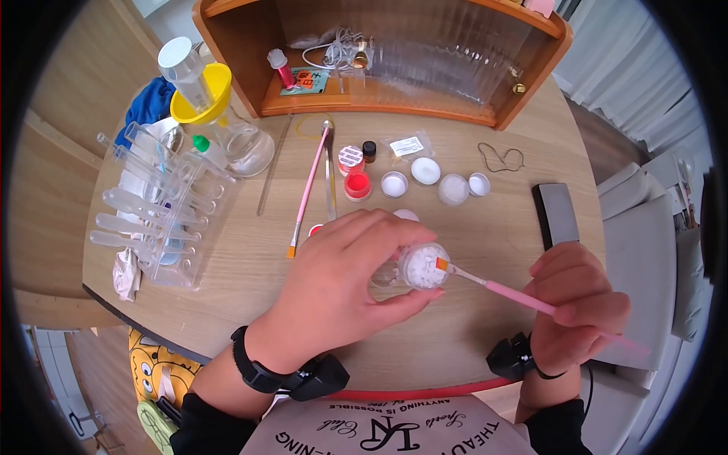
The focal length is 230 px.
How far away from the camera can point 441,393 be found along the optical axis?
8.30 inches

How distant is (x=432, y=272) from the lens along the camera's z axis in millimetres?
152

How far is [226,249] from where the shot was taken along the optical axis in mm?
250

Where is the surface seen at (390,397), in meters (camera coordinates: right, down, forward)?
(0.032, 0.196, 0.213)

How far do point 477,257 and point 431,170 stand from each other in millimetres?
115

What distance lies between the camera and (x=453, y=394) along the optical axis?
8.20 inches

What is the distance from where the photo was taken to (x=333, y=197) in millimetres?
261

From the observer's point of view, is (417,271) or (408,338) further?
(408,338)

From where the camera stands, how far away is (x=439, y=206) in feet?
0.848

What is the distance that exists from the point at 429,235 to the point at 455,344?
0.519 ft

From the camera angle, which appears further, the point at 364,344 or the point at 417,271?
the point at 364,344

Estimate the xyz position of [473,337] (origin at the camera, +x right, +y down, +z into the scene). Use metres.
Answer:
(0.125, 0.126, 0.223)

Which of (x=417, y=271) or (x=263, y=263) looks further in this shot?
(x=263, y=263)

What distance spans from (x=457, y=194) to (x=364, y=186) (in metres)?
0.105

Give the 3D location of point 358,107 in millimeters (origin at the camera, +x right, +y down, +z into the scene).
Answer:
(-7, -155, 276)

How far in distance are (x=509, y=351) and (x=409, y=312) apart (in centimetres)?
13.6

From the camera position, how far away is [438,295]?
0.150 m

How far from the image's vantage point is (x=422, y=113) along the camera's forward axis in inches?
10.90

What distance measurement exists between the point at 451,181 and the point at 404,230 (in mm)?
144

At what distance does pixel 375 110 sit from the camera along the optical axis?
0.280 m

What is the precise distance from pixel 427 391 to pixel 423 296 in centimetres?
16.3
